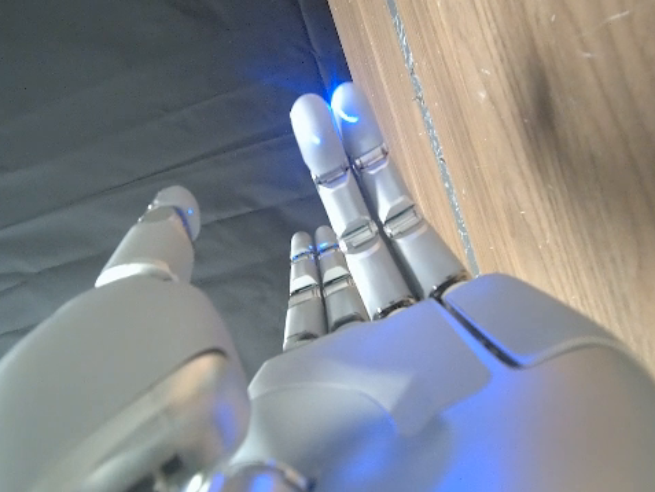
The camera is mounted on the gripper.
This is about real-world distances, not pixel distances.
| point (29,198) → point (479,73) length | 26.8 inches. |
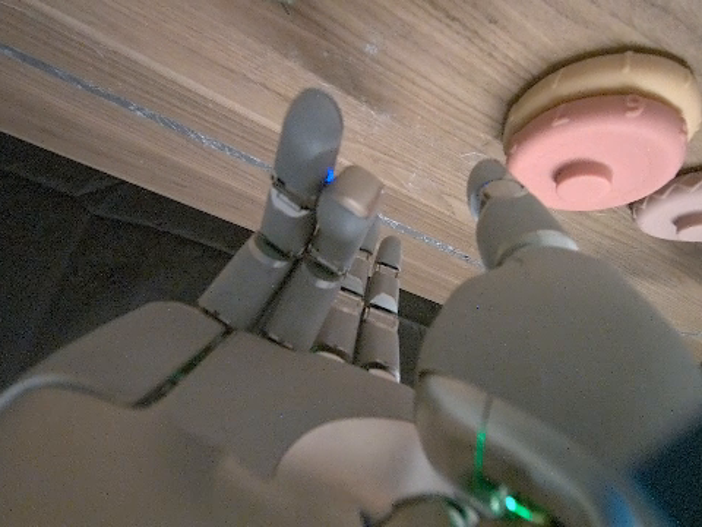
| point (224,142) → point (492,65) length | 10.2 inches. |
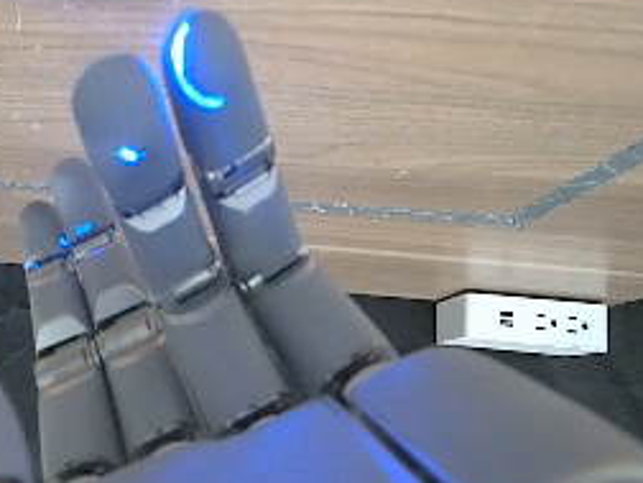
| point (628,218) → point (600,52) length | 8.0 inches. |
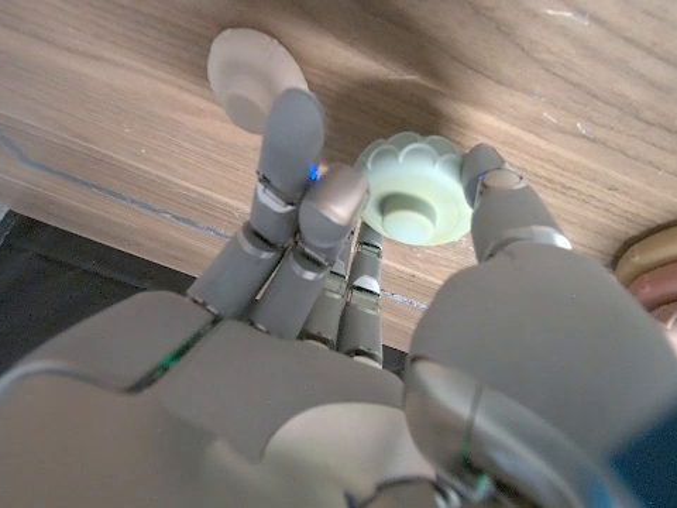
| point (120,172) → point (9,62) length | 4.1 inches. |
